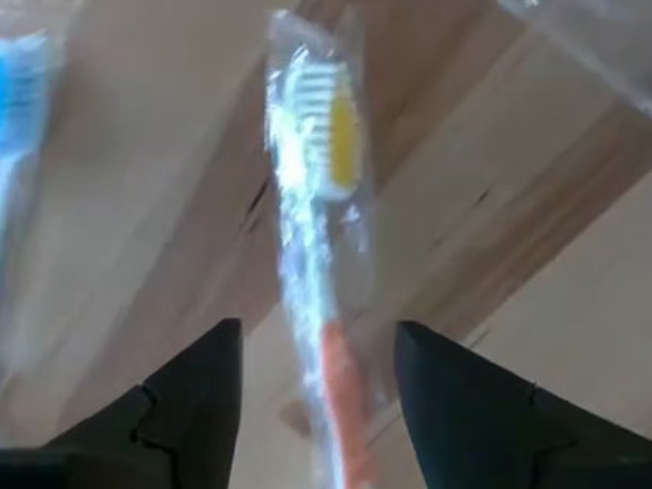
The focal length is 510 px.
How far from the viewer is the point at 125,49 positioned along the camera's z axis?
12.1 cm

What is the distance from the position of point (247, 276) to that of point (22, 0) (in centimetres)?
8.8

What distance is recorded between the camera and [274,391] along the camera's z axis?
0.470ft

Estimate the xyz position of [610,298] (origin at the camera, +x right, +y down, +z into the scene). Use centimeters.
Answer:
(6.8, 1.3, 13.2)

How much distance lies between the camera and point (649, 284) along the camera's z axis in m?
0.13

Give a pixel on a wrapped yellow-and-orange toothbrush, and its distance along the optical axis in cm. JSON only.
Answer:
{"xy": [329, 271], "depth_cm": 13.3}

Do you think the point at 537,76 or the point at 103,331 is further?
the point at 103,331

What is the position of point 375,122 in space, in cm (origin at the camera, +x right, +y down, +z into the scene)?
(1.1, -2.8, 12.3)

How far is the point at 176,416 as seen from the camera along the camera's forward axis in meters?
0.06

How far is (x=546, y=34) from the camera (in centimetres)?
11.6

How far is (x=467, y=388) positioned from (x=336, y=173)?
6.3 cm

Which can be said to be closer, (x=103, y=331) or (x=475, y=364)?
(x=475, y=364)

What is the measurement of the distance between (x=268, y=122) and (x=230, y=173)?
0.02m

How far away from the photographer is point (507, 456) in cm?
6.5

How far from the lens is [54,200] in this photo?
132mm

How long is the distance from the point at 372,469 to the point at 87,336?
3.61 inches

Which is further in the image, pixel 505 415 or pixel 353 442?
pixel 353 442

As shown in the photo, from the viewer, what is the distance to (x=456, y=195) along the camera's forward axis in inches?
4.98
